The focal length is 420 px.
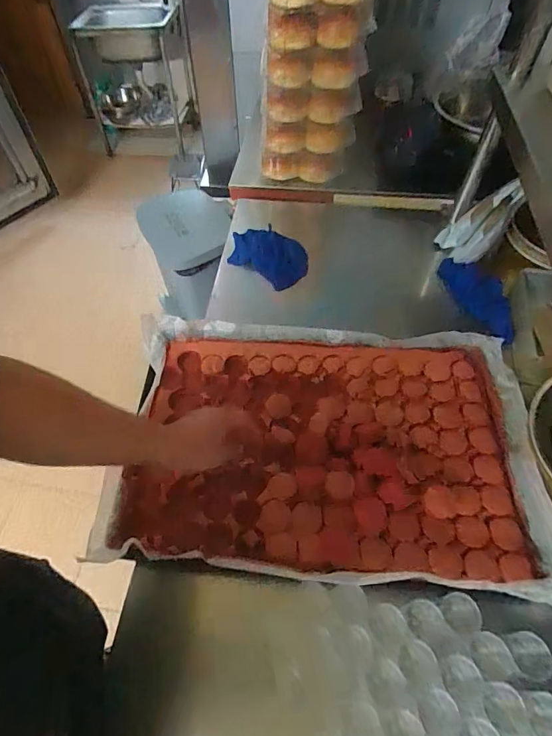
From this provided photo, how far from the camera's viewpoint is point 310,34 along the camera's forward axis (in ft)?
2.610

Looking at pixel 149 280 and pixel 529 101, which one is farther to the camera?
pixel 149 280

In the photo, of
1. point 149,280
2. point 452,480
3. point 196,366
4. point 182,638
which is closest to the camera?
point 182,638

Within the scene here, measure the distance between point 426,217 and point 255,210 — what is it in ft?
1.391

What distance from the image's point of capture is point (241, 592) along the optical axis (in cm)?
59.2

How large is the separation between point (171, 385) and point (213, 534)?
0.257 m

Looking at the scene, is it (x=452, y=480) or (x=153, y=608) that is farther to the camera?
(x=452, y=480)

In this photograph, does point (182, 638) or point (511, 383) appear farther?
point (511, 383)

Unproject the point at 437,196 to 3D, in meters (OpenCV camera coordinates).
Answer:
(0.385, -0.419, 1.032)

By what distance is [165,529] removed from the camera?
2.061 ft

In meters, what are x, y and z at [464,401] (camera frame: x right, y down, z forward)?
(0.302, 0.051, 0.731)

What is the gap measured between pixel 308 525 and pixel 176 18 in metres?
2.386

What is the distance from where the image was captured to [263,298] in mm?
1341

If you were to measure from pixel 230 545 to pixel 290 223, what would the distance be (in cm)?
80.7

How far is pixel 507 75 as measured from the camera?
756mm

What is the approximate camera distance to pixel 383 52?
3.693 ft

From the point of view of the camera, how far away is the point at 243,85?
1.271 m

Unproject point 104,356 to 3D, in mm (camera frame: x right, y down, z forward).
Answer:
(-882, -61, 2094)

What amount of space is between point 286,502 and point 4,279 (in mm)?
2142

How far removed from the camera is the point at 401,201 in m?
1.043

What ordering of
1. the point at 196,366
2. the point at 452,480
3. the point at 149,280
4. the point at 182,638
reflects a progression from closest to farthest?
1. the point at 182,638
2. the point at 452,480
3. the point at 196,366
4. the point at 149,280

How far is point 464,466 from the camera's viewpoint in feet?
2.234

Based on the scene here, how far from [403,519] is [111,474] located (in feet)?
1.373
